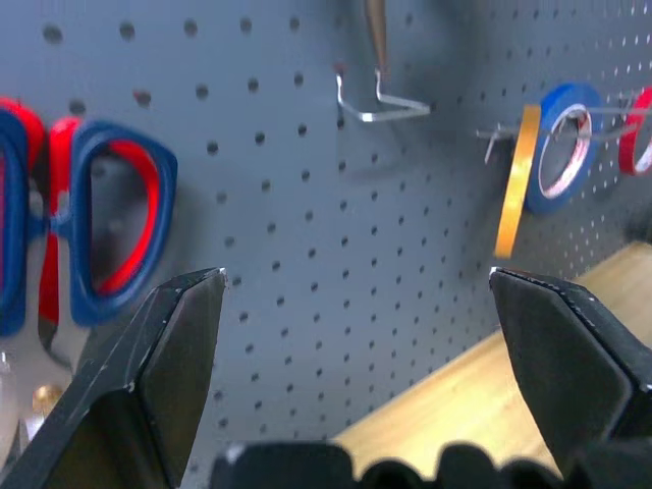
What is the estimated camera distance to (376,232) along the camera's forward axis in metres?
0.26

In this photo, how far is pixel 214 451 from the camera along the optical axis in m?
0.26

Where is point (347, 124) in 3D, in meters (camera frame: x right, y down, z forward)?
(0.012, -0.066, 0.218)

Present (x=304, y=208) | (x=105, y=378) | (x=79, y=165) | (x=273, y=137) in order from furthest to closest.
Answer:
(x=304, y=208) → (x=273, y=137) → (x=79, y=165) → (x=105, y=378)

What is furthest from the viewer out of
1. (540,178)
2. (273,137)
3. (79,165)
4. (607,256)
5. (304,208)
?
(607,256)

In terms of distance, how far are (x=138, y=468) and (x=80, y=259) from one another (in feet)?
0.33

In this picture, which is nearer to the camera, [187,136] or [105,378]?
[105,378]

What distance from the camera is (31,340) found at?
0.492 ft

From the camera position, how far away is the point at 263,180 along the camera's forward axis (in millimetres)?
203

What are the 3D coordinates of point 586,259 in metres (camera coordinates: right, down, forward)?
(0.318, 0.016, 0.486)

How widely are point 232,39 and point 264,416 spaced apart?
227 mm

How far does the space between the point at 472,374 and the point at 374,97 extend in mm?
280

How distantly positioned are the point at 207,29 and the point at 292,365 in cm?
19.9

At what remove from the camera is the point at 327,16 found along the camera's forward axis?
189 millimetres

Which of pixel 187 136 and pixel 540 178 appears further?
pixel 540 178

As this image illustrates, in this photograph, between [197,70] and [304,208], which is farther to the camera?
[304,208]

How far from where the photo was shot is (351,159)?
229 mm

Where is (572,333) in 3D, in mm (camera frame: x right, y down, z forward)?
(46, 16, 74)

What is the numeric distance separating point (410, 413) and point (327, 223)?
202mm

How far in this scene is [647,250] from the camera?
21.91 inches

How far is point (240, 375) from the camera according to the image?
0.24 metres

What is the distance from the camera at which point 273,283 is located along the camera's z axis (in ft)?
0.76

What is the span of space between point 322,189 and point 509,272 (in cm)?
13.9
